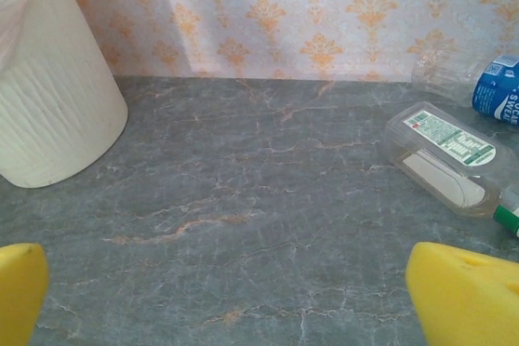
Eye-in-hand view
Operator: Will the fingertips stop short of the bottle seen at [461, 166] if the gripper is pushed forward 300 mm? Write 1 for yes and 0 for no.
Robot: 0
Operator: Straight-line from the fingertips, is the green-and-white label further than 200 mm away? Write 1 for yes and 0 for no.
Robot: 1
Operator: Should the bottle be moved right or left so that it lands in the horizontal middle of the photo?
Robot: left
